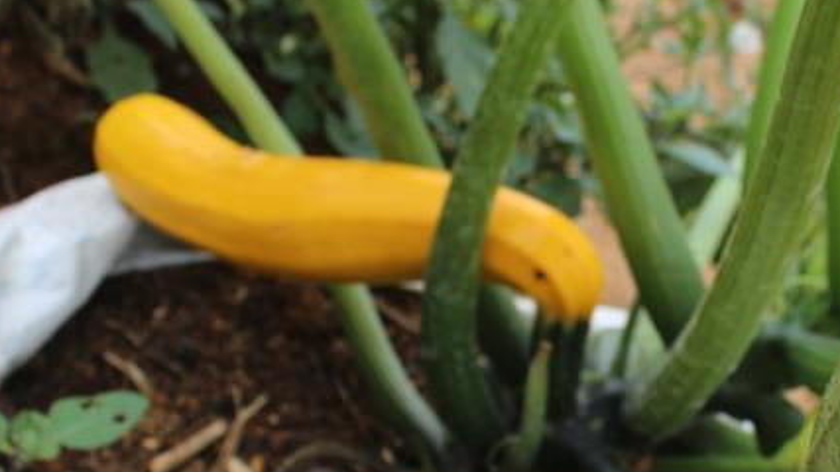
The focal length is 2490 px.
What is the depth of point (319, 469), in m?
0.895
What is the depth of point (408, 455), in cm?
92.3
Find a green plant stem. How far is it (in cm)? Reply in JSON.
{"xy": [518, 85], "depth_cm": 80.3}
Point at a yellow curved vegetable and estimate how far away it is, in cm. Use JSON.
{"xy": [327, 209], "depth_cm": 87.2}
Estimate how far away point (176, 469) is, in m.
0.870
